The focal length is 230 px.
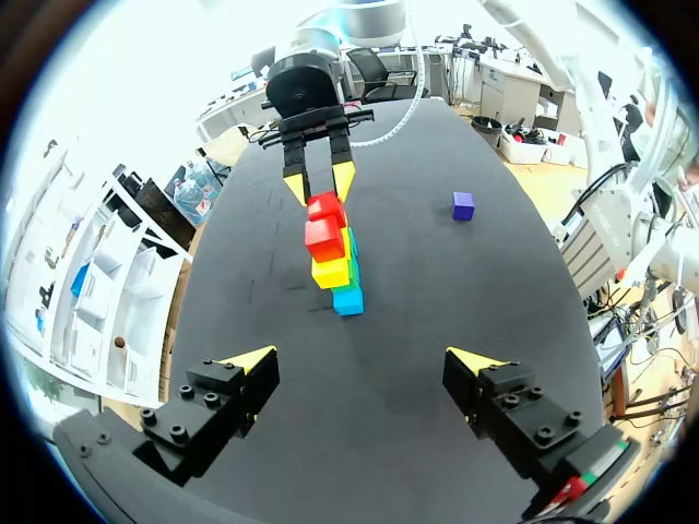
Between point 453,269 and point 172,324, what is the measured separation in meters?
1.82

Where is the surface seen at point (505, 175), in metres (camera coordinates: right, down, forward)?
(0.289, -0.182, 0.364)

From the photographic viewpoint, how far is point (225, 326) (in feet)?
1.00

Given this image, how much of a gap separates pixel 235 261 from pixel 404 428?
37.0cm

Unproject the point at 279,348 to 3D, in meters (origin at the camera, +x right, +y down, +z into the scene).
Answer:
(-0.106, 0.108, 0.277)

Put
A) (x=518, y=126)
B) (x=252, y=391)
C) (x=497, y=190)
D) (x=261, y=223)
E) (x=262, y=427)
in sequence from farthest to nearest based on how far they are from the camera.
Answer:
(x=518, y=126) → (x=261, y=223) → (x=497, y=190) → (x=262, y=427) → (x=252, y=391)

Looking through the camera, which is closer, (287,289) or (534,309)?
(534,309)

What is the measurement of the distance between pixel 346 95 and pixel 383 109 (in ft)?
6.50

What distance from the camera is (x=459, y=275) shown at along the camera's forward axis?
0.930 feet

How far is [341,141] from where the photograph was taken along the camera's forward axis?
0.22 m

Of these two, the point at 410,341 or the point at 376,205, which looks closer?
the point at 410,341

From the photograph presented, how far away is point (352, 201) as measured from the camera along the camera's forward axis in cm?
38.8

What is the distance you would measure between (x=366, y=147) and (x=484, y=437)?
1.762 ft

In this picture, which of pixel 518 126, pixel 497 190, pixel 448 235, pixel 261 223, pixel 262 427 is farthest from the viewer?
pixel 518 126

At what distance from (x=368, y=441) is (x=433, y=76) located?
3199 mm

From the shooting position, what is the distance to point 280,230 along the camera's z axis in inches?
15.16

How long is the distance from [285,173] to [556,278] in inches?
15.23

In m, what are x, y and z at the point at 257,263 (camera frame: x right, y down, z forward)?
(-0.171, -0.006, 0.357)

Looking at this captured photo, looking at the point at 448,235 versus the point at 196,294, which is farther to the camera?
the point at 196,294

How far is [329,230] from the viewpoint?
8.01 inches

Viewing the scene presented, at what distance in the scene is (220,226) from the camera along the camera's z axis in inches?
17.17

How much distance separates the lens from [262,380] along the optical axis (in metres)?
0.08

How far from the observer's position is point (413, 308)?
0.27m
